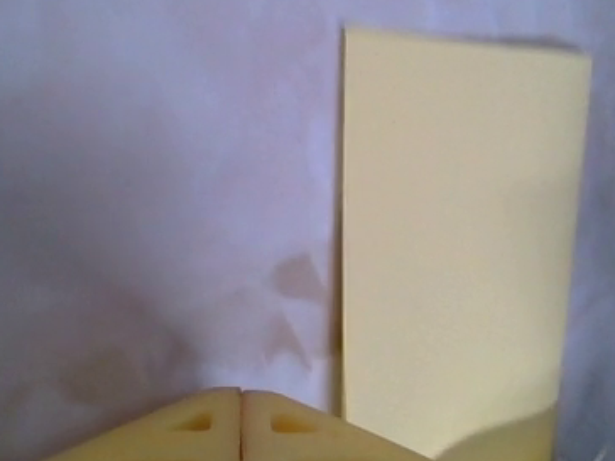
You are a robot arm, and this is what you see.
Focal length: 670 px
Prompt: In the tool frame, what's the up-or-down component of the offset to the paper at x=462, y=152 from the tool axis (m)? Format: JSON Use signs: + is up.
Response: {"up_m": 0.018}

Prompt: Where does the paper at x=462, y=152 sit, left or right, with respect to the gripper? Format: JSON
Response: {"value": "right"}

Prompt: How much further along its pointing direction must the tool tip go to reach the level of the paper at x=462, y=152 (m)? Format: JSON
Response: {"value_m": 0.055}

